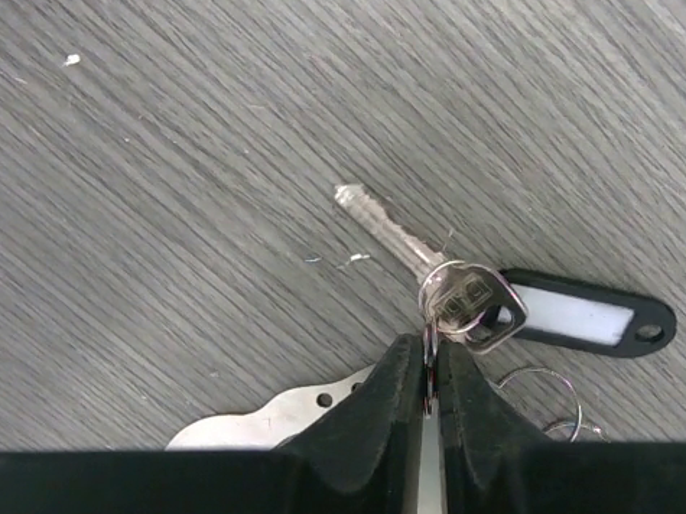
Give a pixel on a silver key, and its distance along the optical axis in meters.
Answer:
[413,251], 0.150 meters

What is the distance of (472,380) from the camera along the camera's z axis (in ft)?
0.356

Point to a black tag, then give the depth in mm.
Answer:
(585, 315), 143 mm

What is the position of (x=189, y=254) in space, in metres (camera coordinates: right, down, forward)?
(-0.037, 0.000, 0.160)

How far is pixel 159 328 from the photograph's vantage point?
6.57 inches

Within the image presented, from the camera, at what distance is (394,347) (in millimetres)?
135

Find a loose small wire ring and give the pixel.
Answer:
(545, 393)

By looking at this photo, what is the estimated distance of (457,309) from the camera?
14.9 centimetres

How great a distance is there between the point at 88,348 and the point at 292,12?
0.100 m

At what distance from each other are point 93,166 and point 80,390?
2.38 inches

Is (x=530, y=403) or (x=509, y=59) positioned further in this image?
(x=530, y=403)

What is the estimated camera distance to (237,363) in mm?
166

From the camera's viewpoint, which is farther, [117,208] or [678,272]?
[117,208]

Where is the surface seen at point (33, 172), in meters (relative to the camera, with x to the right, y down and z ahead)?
(-0.072, -0.020, 0.161)

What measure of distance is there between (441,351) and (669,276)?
0.060 meters

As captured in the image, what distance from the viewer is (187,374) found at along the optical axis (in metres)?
0.169

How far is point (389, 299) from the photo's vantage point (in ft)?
0.506

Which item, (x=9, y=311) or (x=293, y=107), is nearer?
(x=293, y=107)

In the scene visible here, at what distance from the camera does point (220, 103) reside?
0.149m
